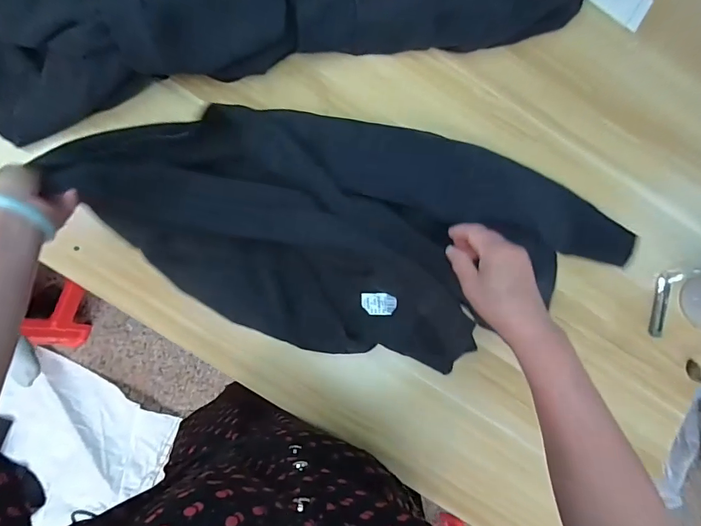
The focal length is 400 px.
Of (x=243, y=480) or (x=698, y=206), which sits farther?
(x=698, y=206)

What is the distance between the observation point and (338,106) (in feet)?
2.013

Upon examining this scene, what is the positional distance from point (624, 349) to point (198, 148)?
2.294 ft

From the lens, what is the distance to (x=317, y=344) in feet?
1.811

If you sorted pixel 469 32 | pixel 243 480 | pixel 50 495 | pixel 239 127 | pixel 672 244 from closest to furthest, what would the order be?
pixel 243 480 → pixel 239 127 → pixel 469 32 → pixel 672 244 → pixel 50 495

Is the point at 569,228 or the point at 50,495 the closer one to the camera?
the point at 569,228

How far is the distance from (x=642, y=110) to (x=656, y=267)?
25.7 centimetres

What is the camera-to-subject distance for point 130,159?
487 mm

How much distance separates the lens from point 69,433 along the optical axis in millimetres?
1155

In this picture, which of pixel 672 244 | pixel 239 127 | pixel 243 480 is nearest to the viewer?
pixel 243 480

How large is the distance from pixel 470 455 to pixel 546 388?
32.0 cm

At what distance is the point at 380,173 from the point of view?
1.842 feet

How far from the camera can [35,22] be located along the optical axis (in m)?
0.492

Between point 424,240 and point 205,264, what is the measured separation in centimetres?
29.8

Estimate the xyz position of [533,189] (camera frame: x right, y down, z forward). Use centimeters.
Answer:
(28.0, -11.3, 61.9)

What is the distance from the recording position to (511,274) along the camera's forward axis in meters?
0.358

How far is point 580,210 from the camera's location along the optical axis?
0.612m

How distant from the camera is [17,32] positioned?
505mm

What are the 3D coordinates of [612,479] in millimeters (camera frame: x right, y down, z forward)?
(193, 160, 297)

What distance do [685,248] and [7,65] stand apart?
40.76 inches

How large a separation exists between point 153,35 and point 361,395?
0.566 metres

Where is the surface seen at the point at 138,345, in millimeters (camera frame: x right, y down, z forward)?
(-639, 248, 1214)
